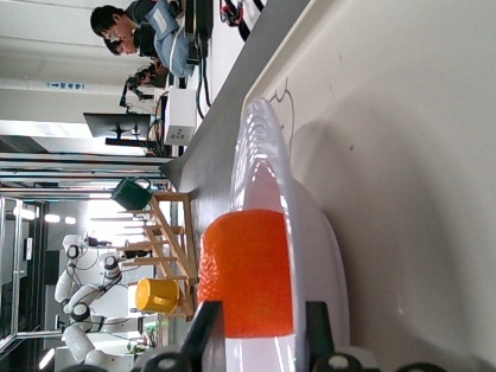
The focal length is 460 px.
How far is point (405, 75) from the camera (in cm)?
16.9
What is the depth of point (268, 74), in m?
0.336
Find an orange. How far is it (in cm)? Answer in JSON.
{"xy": [243, 248], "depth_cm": 20.8}
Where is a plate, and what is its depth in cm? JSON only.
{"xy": [267, 369], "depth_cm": 27.5}
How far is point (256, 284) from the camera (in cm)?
20.0
